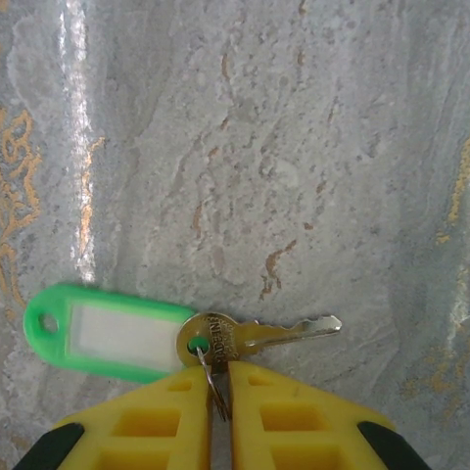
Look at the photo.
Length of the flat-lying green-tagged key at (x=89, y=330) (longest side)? 39 millimetres
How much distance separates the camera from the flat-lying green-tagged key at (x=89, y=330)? 96 millimetres
